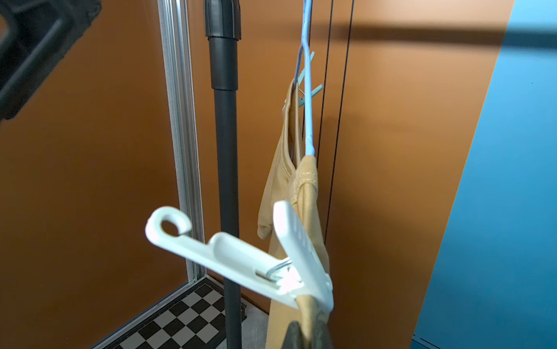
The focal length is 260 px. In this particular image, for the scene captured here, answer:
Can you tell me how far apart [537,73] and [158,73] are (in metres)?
0.675

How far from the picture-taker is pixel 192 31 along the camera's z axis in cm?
61.8

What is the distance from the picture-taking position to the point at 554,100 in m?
0.278

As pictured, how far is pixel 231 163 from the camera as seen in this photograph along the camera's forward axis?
0.967 ft

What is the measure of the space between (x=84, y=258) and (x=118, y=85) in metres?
0.342

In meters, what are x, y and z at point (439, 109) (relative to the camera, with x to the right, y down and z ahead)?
(0.230, -0.087, 0.354)

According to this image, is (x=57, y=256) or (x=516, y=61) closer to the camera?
(x=516, y=61)

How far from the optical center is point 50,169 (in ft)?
1.711

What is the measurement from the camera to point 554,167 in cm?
29.0

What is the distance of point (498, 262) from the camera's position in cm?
35.0

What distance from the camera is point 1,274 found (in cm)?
50.3

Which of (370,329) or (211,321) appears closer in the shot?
(370,329)

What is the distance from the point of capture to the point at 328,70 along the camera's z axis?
44.2cm

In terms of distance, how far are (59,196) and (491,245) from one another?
2.453ft

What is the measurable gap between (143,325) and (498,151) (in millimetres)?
754

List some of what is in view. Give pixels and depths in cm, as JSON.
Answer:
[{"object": "white clothespin", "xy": [240, 260], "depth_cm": 10.1}]

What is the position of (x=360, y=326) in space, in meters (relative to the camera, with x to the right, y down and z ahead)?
(0.175, 0.303, 0.530)

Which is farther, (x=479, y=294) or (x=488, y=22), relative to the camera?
(x=479, y=294)
